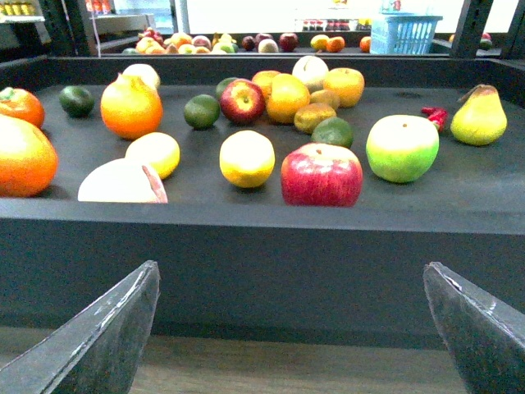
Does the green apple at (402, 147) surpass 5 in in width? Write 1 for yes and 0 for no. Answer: 0
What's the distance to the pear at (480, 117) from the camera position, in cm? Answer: It's about 50 cm away.
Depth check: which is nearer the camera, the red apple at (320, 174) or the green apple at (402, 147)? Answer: That's the red apple.
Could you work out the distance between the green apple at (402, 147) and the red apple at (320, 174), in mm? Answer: Straight line: 140 mm.
